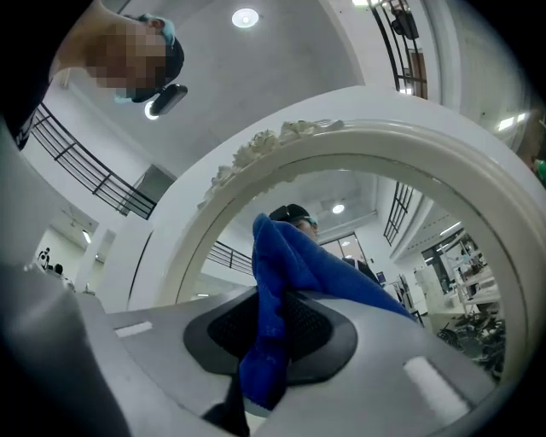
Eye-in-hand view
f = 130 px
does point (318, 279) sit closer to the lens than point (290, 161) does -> Yes
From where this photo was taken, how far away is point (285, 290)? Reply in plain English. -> By my estimate, point (285, 290) is 3.8 inches from the camera.
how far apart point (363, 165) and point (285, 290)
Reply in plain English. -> Taking depth into account, point (363, 165) and point (285, 290) are 7.0 inches apart.
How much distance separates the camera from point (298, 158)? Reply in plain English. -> In this image, the depth of point (298, 158) is roughly 7.9 inches.
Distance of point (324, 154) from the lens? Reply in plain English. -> The depth of point (324, 154) is 6.9 inches.
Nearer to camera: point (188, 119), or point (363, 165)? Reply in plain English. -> Between point (188, 119) and point (363, 165), the one that comes first in depth is point (363, 165).
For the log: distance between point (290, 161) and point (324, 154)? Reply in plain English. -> From point (290, 161) to point (324, 154) it is 2.4 inches.
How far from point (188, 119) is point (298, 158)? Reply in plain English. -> The distance from point (298, 158) to point (188, 119) is 158.5 inches.
